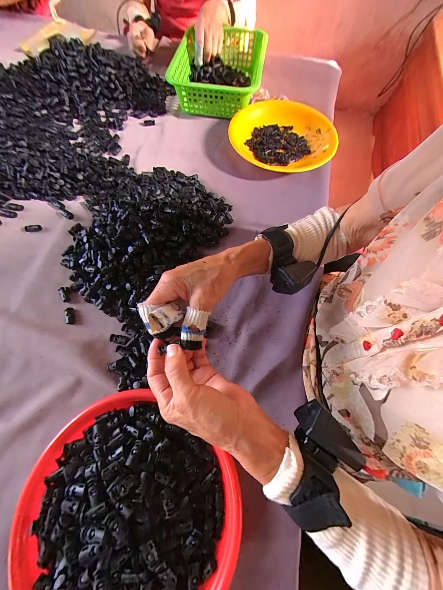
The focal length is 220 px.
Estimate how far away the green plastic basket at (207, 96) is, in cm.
57.5
